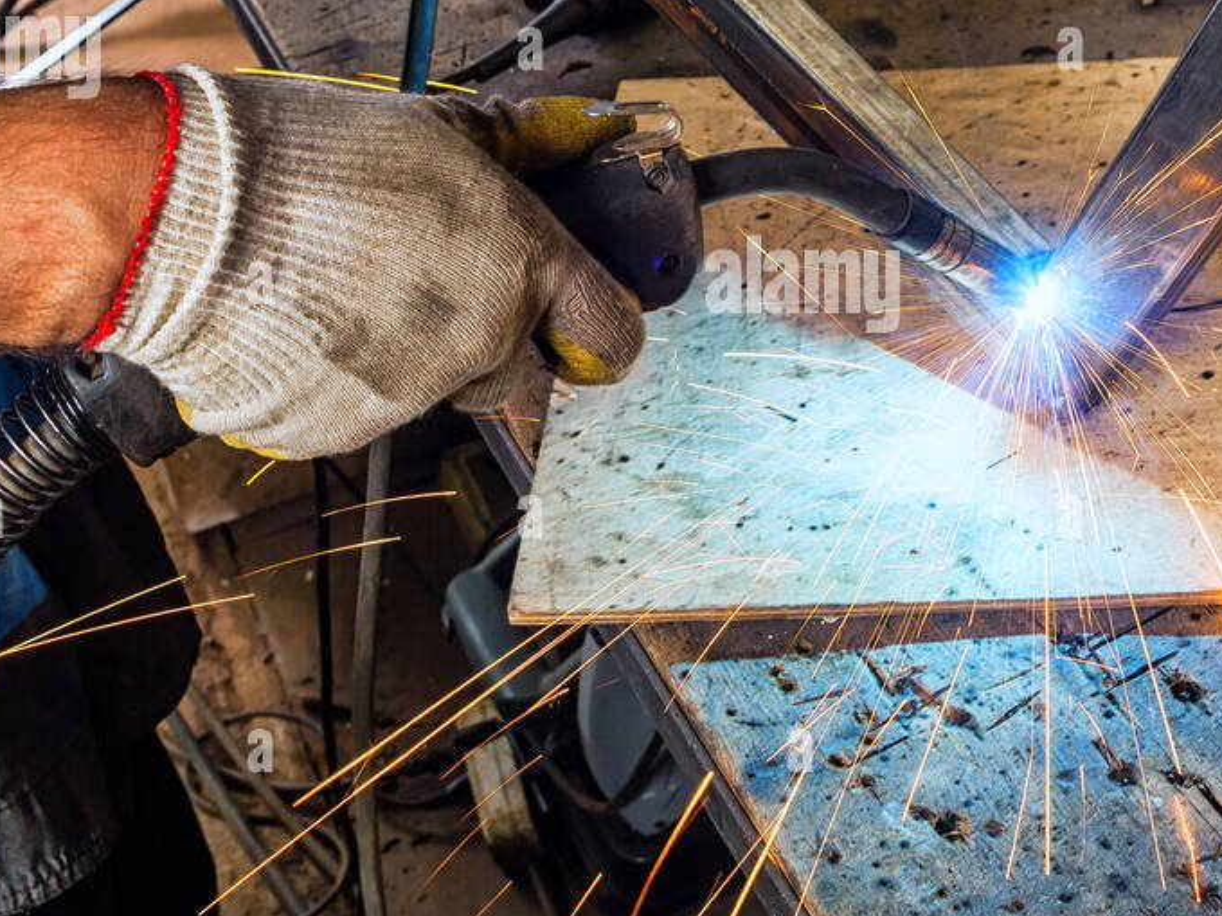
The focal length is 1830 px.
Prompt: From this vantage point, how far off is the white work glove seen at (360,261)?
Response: ~0.548m.

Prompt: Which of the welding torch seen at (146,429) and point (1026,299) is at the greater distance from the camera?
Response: Point (1026,299).

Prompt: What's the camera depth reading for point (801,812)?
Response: ~0.587m.

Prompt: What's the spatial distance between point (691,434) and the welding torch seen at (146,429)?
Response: ~0.224m.

